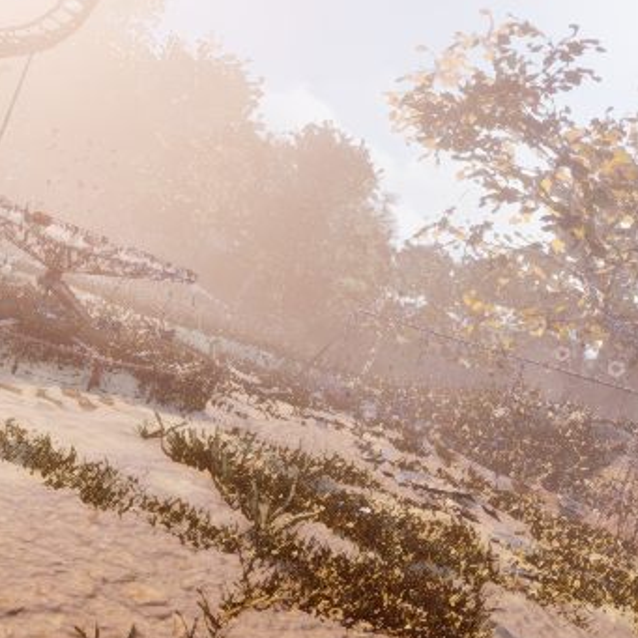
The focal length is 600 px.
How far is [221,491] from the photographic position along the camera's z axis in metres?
11.2

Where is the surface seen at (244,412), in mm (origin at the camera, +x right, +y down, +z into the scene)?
(-2669, 3252, 20871)

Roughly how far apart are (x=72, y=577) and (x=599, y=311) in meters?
38.9

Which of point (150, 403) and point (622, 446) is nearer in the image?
point (150, 403)

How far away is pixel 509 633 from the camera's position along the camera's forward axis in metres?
10.4

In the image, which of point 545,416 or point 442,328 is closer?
point 545,416

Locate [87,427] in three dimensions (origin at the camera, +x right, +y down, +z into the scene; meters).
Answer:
(-5.12, 2.38, 12.93)

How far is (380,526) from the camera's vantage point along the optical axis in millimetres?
13037

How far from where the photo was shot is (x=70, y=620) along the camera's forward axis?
609 cm

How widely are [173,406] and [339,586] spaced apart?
9963 mm

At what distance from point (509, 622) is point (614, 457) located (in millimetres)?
26924

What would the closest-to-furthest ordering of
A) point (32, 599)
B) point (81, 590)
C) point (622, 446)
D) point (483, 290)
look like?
1. point (32, 599)
2. point (81, 590)
3. point (622, 446)
4. point (483, 290)

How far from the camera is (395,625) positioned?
8.62 metres

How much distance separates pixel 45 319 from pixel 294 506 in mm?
11116

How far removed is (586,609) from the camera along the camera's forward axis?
504 inches

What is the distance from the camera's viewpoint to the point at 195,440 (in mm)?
12790

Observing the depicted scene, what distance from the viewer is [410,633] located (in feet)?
28.5

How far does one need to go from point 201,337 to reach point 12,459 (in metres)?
29.3

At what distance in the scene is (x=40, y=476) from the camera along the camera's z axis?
30.8ft

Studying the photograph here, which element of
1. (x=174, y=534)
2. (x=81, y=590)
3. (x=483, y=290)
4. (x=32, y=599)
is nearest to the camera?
(x=32, y=599)

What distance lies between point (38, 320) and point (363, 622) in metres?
14.4

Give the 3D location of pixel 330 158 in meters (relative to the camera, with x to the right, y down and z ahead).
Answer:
(1.24, -20.77, 76.76)

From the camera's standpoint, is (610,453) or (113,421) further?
(610,453)
